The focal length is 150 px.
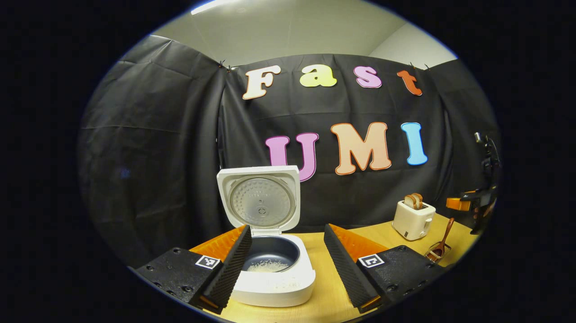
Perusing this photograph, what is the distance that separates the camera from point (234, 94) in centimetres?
84.1

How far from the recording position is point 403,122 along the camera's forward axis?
0.60 meters

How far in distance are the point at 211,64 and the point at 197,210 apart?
1.08 metres

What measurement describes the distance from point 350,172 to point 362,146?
0.552 ft

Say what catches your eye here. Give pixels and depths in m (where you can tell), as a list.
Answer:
- white rice cooker (274,280)
- spoon holder (437,257)
- dark inner pot (270,260): 0.378 m

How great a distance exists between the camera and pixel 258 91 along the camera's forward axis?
0.82 metres

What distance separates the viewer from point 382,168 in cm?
65.6

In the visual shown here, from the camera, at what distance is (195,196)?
0.60 meters

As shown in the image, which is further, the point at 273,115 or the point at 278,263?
the point at 273,115

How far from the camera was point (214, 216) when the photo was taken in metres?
0.69

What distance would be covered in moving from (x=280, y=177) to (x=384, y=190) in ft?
2.08

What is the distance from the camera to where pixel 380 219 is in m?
0.65

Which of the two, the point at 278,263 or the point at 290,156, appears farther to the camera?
the point at 290,156

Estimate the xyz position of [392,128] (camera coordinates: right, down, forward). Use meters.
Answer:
(0.586, -0.219, 0.628)

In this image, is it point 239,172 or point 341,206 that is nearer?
point 239,172

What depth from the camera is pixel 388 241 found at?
408mm

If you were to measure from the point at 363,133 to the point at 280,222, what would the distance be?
2.038ft

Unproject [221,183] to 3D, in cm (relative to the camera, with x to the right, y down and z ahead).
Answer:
(-18.3, 6.6, 36.7)
